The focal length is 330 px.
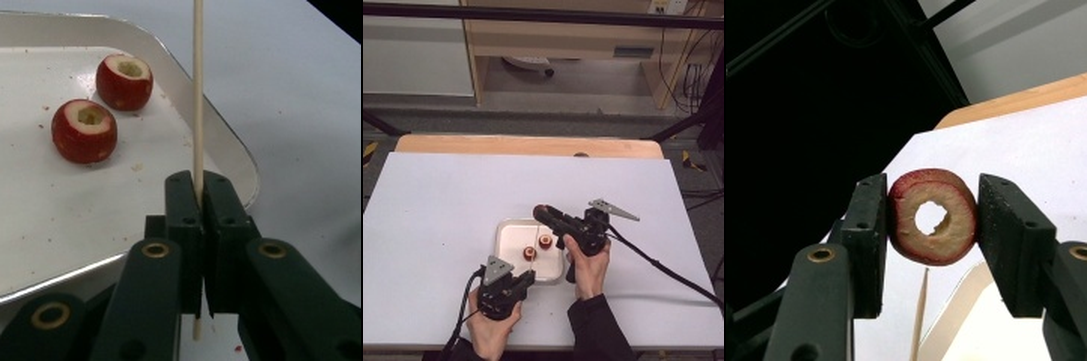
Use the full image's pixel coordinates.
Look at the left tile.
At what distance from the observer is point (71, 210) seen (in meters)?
0.130

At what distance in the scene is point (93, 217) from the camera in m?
0.132

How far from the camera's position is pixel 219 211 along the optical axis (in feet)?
0.256

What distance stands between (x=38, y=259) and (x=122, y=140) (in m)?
0.073

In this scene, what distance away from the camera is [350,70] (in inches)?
13.60

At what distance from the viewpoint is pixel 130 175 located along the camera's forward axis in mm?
152

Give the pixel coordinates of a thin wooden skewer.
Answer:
(197, 91)

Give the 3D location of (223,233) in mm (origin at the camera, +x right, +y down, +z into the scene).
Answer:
(9, 12, 72)

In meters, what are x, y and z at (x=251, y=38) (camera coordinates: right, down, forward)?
(0.067, -0.134, 0.311)

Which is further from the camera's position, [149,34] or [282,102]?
[282,102]

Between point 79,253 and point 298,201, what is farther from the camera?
point 298,201

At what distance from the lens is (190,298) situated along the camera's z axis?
0.077 meters

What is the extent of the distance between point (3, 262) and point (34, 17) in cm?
13.8

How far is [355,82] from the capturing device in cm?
33.2

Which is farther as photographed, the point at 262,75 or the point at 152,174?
the point at 262,75

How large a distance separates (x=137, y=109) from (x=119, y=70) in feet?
0.075

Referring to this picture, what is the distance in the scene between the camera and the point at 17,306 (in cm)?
10.4

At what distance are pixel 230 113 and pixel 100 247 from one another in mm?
134
